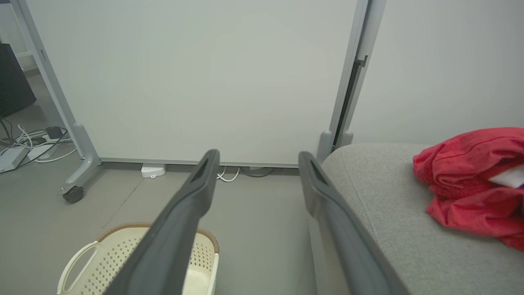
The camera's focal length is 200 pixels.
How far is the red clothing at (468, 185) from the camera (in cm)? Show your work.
Actual span: about 12.6 cm
Edge pixels: (468, 132), (468, 232)
Span in pixels = 232 - 132 = 100 px
Distance = focal length * actual span / span in pixels = 200 * 12.6 / 100 = 25.2 cm
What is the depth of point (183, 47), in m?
0.590
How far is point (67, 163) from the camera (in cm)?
90.9
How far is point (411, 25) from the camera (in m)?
0.532
